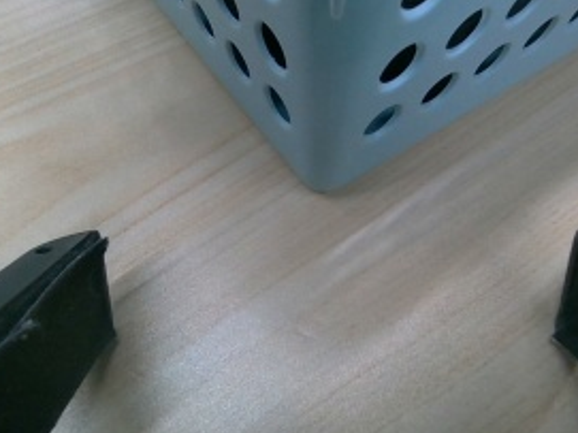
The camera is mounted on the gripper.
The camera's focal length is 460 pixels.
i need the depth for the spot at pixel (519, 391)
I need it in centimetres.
about 10 centimetres

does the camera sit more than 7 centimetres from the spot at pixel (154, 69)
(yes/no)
yes

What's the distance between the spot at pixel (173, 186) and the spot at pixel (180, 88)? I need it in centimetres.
about 3 centimetres

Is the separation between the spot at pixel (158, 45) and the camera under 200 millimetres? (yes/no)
yes

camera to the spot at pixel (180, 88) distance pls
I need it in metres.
about 0.13 metres

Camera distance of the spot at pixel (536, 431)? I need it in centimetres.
about 9 centimetres

